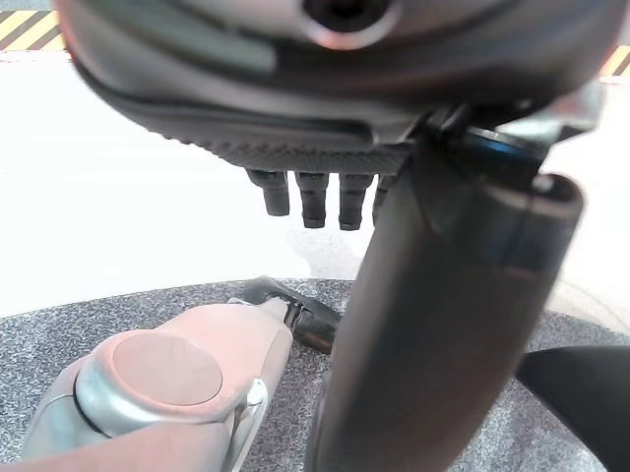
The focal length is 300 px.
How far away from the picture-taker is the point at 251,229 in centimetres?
51.3

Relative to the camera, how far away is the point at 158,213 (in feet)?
1.66

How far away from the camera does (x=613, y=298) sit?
573mm

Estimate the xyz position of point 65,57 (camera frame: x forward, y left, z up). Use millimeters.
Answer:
(511, 461, 335)

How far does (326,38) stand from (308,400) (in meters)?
0.52

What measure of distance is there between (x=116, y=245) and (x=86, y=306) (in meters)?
0.10

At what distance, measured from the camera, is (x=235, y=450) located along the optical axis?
17.0cm

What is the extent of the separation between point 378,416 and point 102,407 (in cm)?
13.3

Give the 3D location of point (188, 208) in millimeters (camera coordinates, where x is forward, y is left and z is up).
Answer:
(509, 240, 68)

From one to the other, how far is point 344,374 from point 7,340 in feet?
2.08

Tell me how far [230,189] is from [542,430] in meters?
0.70

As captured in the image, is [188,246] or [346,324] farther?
[188,246]

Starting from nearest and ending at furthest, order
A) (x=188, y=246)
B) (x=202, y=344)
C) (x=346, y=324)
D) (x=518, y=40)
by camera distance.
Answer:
(x=518, y=40) → (x=346, y=324) → (x=202, y=344) → (x=188, y=246)

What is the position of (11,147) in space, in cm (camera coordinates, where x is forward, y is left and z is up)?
(48.6, 52.9, 17.0)

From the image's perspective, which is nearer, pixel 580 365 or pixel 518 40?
pixel 518 40

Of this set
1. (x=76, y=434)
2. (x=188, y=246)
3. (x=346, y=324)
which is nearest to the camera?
(x=346, y=324)

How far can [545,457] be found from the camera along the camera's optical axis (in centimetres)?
52.9

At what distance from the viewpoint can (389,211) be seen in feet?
0.21

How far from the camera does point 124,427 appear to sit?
0.437ft

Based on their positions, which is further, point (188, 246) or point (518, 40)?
point (188, 246)

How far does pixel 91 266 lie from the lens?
0.48 metres

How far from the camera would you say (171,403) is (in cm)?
14.7

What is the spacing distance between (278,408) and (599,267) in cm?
65.3
